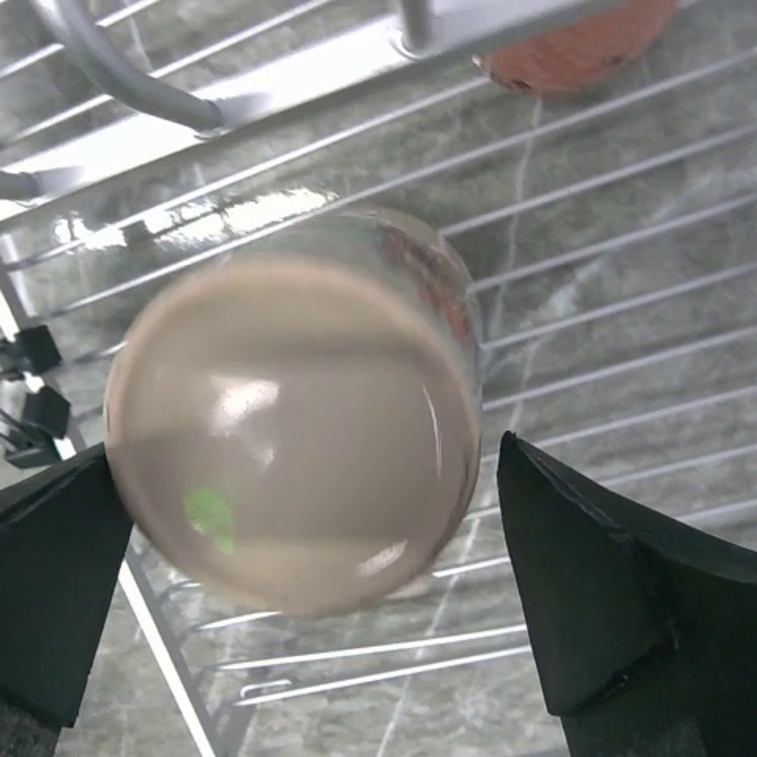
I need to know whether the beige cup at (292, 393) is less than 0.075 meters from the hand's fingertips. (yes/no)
yes

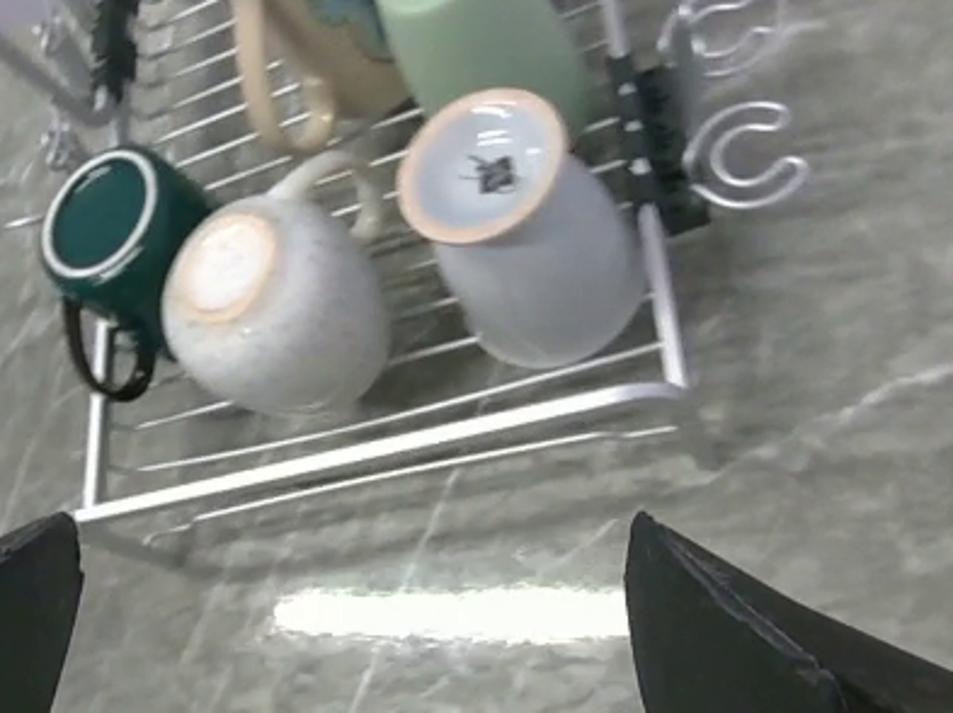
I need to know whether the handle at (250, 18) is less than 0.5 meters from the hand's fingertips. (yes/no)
yes

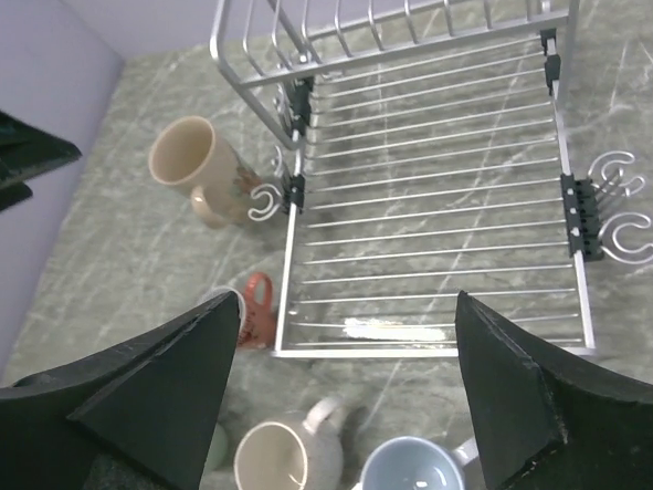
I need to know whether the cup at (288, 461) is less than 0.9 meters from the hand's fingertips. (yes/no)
yes

